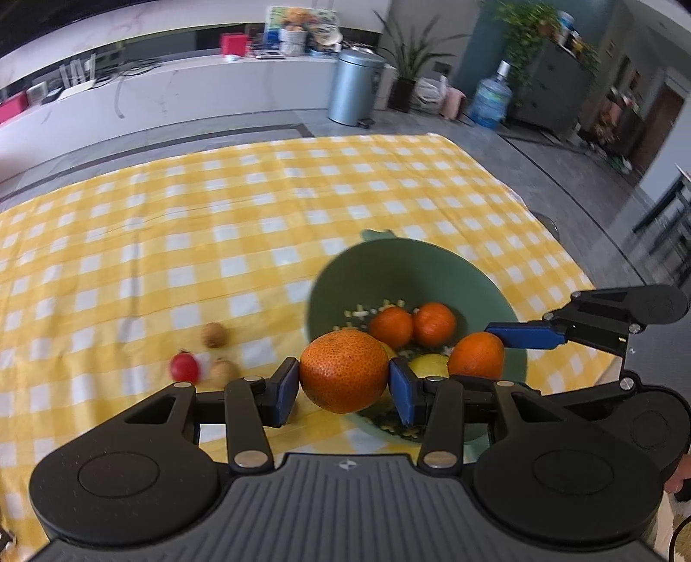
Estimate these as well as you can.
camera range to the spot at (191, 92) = 1.244 meters.
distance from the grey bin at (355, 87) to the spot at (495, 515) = 1.729 meters.
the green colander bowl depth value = 0.294 meters.
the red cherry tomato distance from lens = 0.247 meters.
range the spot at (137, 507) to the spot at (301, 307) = 0.296 meters.
